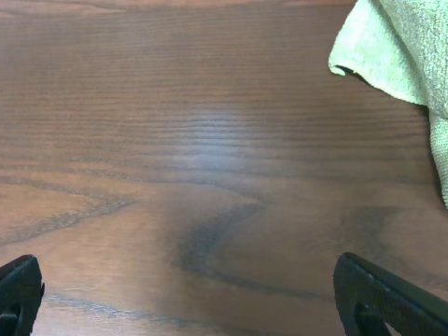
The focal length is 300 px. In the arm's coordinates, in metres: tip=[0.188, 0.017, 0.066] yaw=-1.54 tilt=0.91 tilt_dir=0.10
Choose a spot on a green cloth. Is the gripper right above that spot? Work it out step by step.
Green cloth: at (411, 41)
Spot straight below the gripper: (196, 296)
Error right in the image: about 0.135 m
Error up in the image: about 0.141 m
Image right, in the arm's axes = (cos(yaw), sin(yaw)) = (cos(-1.54), sin(-1.54)) = (0.031, -1.000)
Image up, in the arm's axes = (-sin(yaw), cos(yaw)) = (1.000, 0.031)
Move = error right * image right + error up * image up = 0.135 * (0.031, -1.000) + 0.141 * (1.000, 0.031) = (0.145, -0.131) m
Target = tip + move = (0.188, 0.017) + (0.145, -0.131) = (0.333, -0.114) m
Length of the move = sqrt(0.145^2 + (-0.131)^2) = 0.195 m
Lined up (within 0.02 m)? 0.195 >= 0.02, so no
